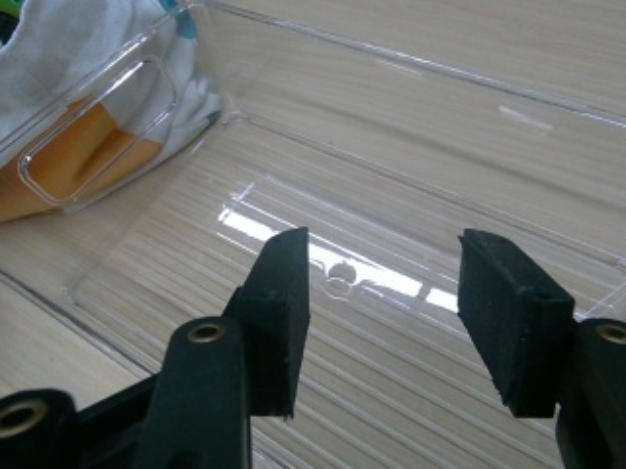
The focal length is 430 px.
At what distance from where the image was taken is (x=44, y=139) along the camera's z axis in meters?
0.207

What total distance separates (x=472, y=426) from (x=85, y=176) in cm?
23.0

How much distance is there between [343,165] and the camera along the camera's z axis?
0.250 m

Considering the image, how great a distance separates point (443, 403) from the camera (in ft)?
0.566

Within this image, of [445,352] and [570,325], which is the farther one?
[445,352]

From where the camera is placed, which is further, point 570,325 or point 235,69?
point 235,69

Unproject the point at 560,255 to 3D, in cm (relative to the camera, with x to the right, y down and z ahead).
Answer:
(12.2, 1.0, 19.9)

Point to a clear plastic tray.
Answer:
[540, 147]

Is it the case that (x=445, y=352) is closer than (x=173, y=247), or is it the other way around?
(x=445, y=352)

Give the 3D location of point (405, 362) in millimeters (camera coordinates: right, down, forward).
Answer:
(41, 56, 184)

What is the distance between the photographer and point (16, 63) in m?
0.176

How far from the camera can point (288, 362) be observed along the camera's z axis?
2.98 inches

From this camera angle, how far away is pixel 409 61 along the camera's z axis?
0.292 m

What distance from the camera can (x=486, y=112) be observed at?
0.257 meters

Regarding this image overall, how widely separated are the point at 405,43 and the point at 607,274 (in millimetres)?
207

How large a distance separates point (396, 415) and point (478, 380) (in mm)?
38

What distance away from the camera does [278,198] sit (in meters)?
0.243

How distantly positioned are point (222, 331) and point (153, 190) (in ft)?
0.691
